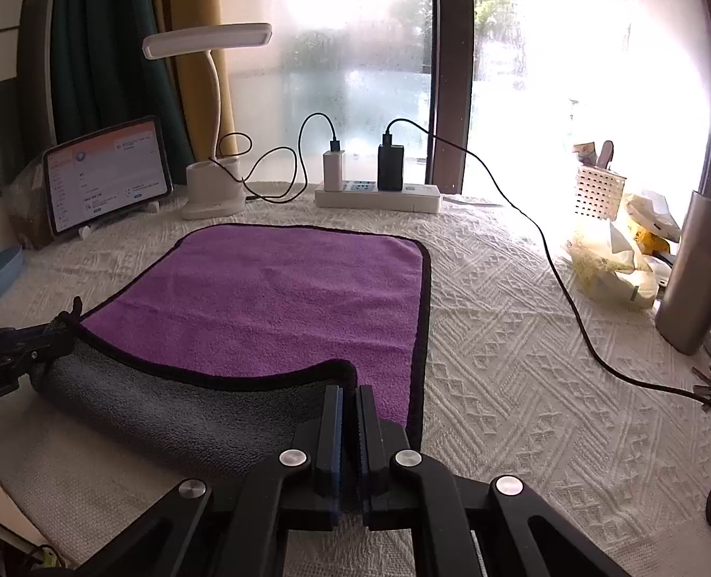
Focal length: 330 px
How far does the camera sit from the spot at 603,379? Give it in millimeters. Approximately 191 millimeters
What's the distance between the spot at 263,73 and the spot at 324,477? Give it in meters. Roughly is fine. Approximately 0.73 meters
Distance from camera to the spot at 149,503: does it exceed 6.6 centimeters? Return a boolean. True
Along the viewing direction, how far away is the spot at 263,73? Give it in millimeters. Approximately 567 millimeters
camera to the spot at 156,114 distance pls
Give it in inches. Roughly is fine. Approximately 19 inches
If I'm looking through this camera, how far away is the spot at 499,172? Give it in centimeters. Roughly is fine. Approximately 61 centimeters
